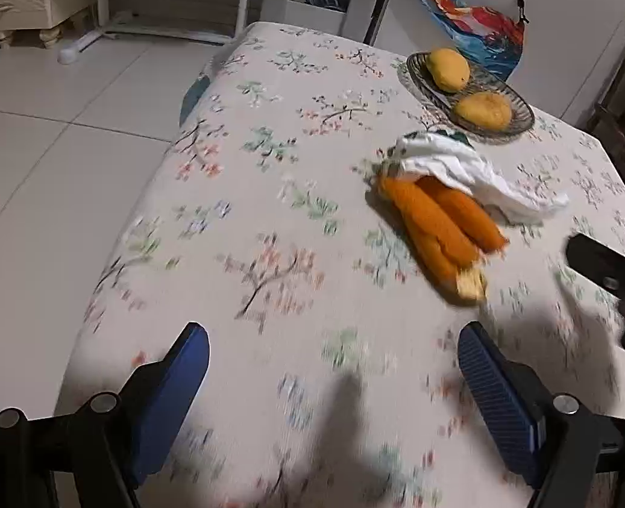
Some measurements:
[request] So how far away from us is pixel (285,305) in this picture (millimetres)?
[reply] Roughly 178 mm
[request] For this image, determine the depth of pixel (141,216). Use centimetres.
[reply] Roughly 18.7 cm
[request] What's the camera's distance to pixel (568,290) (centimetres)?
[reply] Roughly 22.7 cm
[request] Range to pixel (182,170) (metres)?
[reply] Roughly 0.210 m
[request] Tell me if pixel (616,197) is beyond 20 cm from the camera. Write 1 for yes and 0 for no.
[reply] 1
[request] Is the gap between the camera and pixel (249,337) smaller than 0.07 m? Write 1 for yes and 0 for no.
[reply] 0
